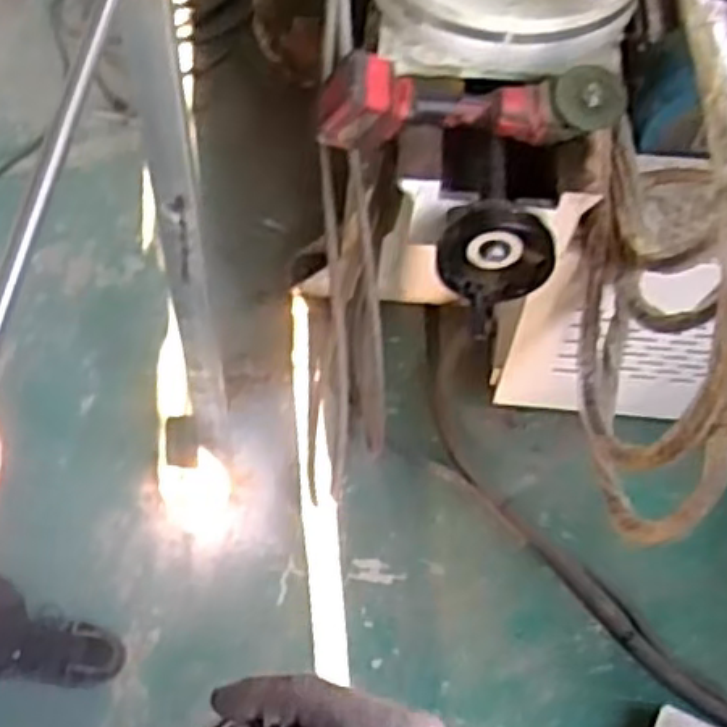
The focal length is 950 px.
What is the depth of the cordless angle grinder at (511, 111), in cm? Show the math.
Edge pixels: (319, 96), (622, 113)
Physical size ≈ 41.8 cm
Size in pixels = √((622 − 319)² + (113 − 96)²) = 303 px
Depth = focal length × physical size ÷ size in pixels = 950 × 41.8 ÷ 303 = 131.1 cm
